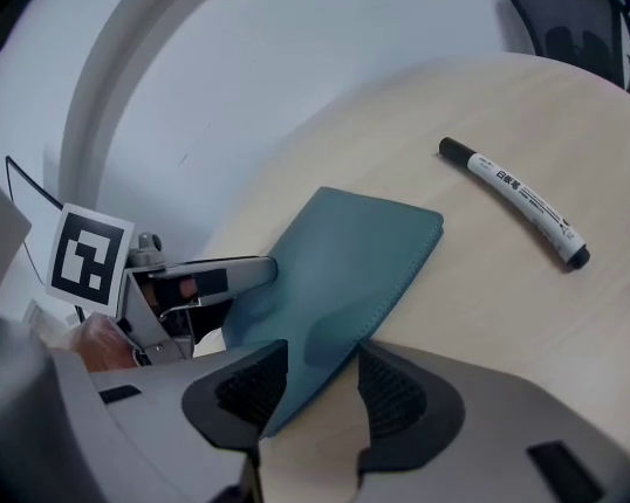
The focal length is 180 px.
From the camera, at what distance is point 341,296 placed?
129 mm

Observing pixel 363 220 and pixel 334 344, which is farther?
pixel 363 220

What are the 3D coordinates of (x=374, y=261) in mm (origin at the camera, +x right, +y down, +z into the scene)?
(44, 7, 128)

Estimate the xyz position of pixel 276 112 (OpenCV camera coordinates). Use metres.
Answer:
(-0.145, -0.526, 0.560)

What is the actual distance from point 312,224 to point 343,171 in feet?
0.364

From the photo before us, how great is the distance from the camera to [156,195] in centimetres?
71.0

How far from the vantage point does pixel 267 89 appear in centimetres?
49.3

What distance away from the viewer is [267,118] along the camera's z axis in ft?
1.874

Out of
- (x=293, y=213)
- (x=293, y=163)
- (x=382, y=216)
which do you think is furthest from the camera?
(x=293, y=163)

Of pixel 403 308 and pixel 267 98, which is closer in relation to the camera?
pixel 403 308

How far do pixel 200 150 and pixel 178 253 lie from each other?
75.3 centimetres

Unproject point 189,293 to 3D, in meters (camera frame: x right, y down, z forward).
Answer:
(-0.107, 0.035, 0.130)

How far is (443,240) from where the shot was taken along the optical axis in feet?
0.360

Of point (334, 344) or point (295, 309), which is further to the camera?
point (295, 309)

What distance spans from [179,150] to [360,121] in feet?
2.464

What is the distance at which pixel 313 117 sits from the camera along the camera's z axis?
550 mm

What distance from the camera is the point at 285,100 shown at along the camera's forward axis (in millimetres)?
529

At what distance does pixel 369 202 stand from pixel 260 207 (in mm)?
280

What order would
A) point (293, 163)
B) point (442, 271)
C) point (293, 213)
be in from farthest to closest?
point (293, 163), point (293, 213), point (442, 271)

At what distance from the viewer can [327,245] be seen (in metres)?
0.153

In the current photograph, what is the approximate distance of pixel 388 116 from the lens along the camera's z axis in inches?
9.55

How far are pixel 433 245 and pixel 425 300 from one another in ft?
0.127

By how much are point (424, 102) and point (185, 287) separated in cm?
39.7
